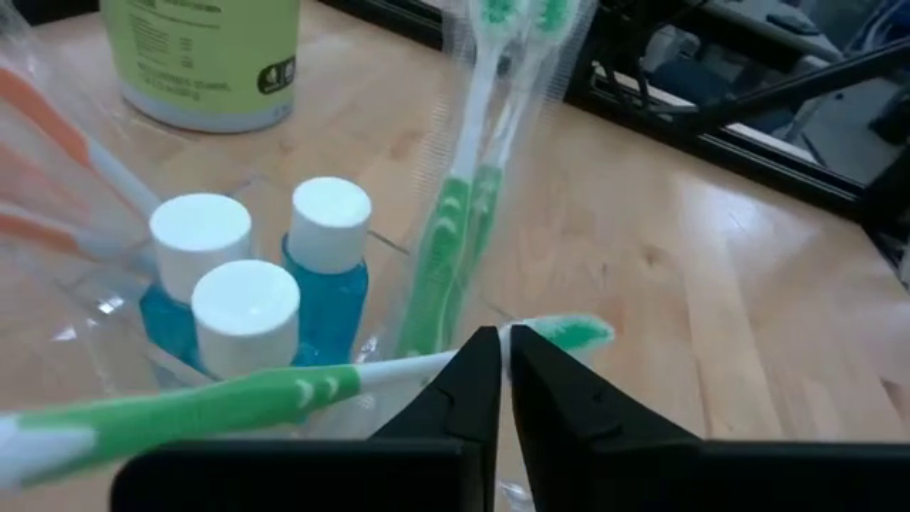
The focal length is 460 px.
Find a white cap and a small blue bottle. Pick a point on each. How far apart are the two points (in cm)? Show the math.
White cap: at (333, 208), depth ≈ 12.9 cm
Small blue bottle: at (323, 242), depth ≈ 12.8 cm
Gap in the image plane ≈ 1.0 cm
Depth gap = 12.9 − 12.8 = 0.1 cm
Total distance = √(gap in the image plane² + depth gap²) = √(1.0² + 0.1²) = 1.0 cm
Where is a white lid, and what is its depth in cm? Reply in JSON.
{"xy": [201, 225], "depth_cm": 11.4}
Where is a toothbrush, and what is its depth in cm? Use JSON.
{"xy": [441, 263], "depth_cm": 12.4}
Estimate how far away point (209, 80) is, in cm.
26.1
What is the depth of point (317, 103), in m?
0.348
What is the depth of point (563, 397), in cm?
7.0
